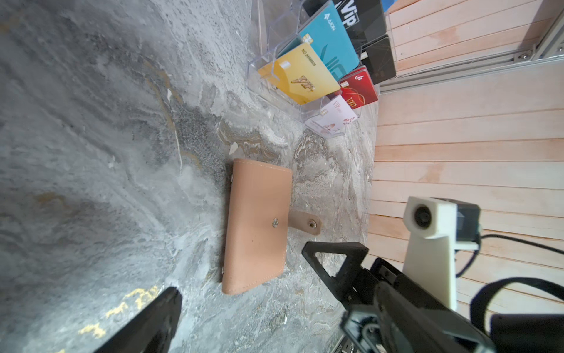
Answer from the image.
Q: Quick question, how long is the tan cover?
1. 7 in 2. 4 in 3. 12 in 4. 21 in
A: 2. 4 in
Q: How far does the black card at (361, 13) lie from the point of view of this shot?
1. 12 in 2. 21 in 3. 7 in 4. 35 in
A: 3. 7 in
